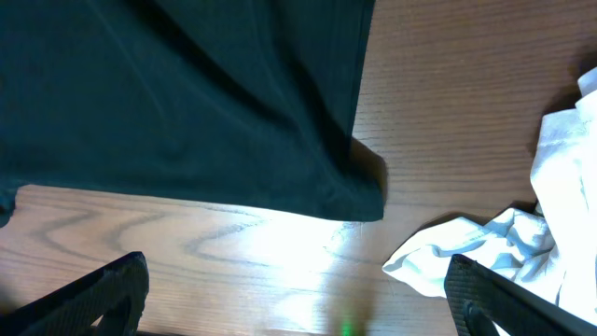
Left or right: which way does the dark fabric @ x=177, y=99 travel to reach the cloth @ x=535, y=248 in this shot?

right

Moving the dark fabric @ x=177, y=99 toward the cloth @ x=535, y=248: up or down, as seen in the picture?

down

